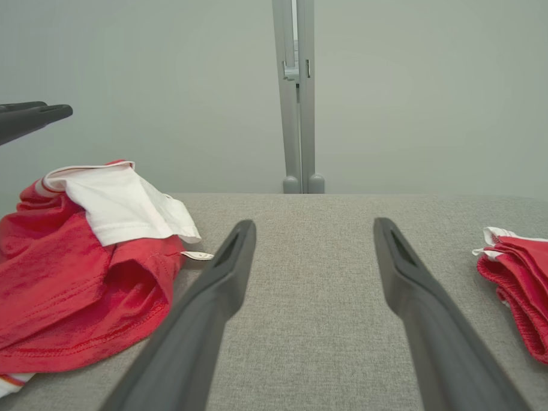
Work out whether the garment located at <51, 289> or pixel <365, 95> is the more distant one.
Pixel <365, 95>.
Tell me the distance from the viewpoint to pixel <171, 260>.
10.7 in.
What's the z-distance of pixel <340, 280> from the camera?
10.5 in.
What depth does the camera see pixel <125, 98> at?
23.7 in.
Please determine how far apart the garment located at <51, 289> and pixel <544, 140> are.
30.7 in.
What's the camera depth reading for pixel <544, 140>?
20.5 in.
Depth to pixel <478, 105>, please.
19.9 in.
